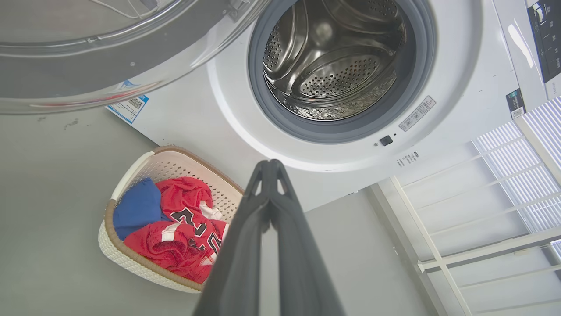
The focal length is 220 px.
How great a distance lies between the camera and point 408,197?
177.9cm

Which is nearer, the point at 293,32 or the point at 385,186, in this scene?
the point at 293,32

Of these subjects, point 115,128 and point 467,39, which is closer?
point 467,39

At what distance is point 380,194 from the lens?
188.4cm

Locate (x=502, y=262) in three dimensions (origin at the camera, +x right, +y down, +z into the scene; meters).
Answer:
(1.321, 0.650, 1.183)

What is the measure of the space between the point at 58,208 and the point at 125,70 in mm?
338

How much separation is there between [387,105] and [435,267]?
1.619 m

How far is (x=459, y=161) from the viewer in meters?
1.516

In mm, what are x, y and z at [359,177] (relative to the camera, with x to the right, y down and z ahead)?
(209, 66, 554)

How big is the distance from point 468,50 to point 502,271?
1.563 m

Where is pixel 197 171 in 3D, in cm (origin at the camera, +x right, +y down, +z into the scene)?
(-19.7, 4.8, 52.3)

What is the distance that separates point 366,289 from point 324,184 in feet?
2.550

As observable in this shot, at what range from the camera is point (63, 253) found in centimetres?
36.7

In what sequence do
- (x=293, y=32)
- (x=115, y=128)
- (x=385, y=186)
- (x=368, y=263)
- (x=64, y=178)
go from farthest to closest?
(x=385, y=186)
(x=368, y=263)
(x=293, y=32)
(x=115, y=128)
(x=64, y=178)

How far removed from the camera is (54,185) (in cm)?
40.3

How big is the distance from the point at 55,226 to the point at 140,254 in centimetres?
16.7

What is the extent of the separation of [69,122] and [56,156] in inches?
3.62

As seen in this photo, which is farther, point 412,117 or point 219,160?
point 219,160

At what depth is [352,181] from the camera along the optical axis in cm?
56.8

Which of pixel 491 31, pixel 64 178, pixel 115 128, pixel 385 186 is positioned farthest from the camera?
pixel 385 186

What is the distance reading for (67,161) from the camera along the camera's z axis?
437 millimetres

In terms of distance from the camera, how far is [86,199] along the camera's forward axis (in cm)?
43.0

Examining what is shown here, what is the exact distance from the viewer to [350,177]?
560mm
